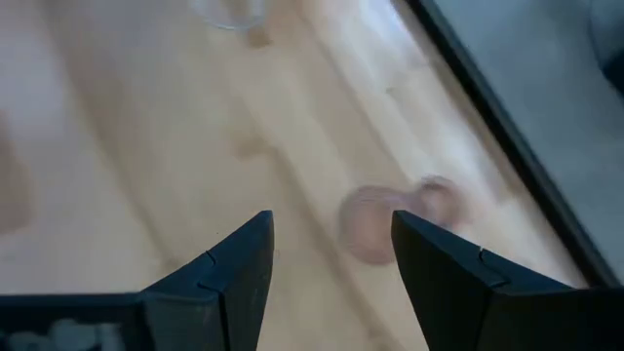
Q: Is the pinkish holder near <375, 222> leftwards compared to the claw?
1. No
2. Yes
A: 1.
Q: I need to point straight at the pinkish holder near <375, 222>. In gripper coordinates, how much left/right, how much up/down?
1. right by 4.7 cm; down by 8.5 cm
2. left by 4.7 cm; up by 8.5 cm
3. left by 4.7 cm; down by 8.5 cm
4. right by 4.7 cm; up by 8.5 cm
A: 1.
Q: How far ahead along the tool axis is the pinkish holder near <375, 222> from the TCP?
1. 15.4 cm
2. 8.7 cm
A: 1.
